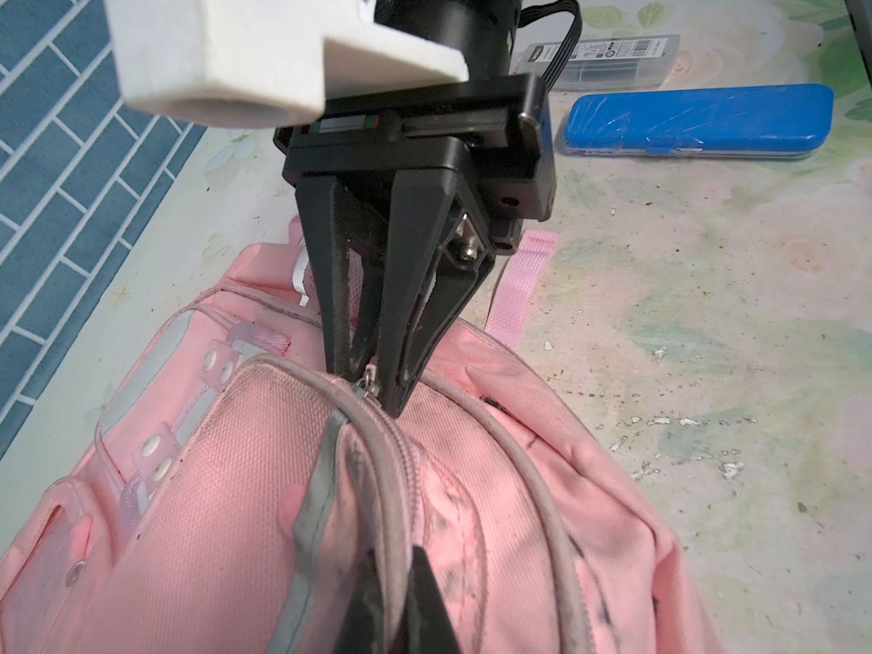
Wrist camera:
Check whether the width of the blue pencil case is under 0.03 m. True or false?
Answer: False.
How far away from the viewer does the blue pencil case sit? Give it in metres.
Answer: Close to 0.281 m.
